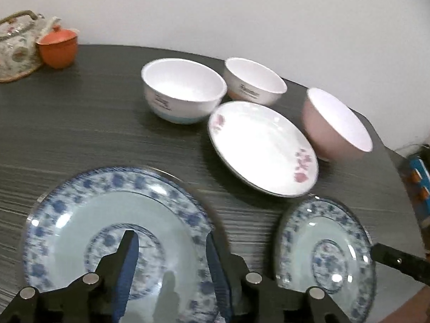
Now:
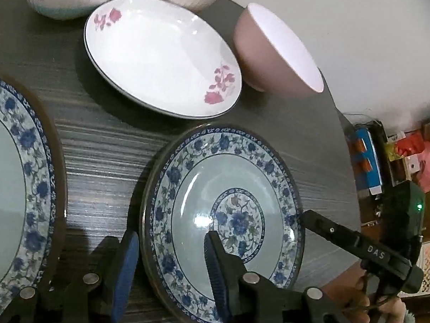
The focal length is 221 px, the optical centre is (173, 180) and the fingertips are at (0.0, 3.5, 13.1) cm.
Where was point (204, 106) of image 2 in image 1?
[296, 185]
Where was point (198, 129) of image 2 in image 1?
[297, 203]
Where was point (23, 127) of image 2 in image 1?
[188, 211]
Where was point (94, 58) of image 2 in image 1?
[224, 158]
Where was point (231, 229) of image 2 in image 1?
[325, 269]
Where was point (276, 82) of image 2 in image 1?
[337, 152]
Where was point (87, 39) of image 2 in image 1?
[214, 143]
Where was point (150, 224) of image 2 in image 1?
[281, 269]
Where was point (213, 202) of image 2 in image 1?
[311, 251]
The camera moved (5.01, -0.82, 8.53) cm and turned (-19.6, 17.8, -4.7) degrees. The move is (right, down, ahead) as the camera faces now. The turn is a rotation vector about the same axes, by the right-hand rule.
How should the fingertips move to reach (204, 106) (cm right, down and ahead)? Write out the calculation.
In image 1: (296, 185)
Lens distortion: too large to triangulate
Depth ≈ 19.9 cm
Right of the camera ≈ 2.9 cm
Down from the camera ≈ -7.0 cm
From the fingertips = (right, down, depth) - fingertips = (2.9, -7.0, 19.9) - (0.0, 3.5, 13.1) = (2.9, -10.5, 6.8) cm
Between the fingers? no
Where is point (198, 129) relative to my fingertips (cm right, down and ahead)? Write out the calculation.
In image 1: (297, 203)
Lens distortion: too large to triangulate
Depth ≈ 17.6 cm
Right of the camera = (x - centre x) × depth / focal length = (198 - 173) × 17.6 / 221 = 2.0 cm
Down from the camera = (y - centre y) × depth / focal length = (129 - 180) × 17.6 / 221 = -4.1 cm
From the fingertips = (right, down, depth) - fingertips = (2.0, -4.1, 17.6) - (0.0, 3.5, 13.1) = (2.0, -7.6, 4.5) cm
Between the fingers? no
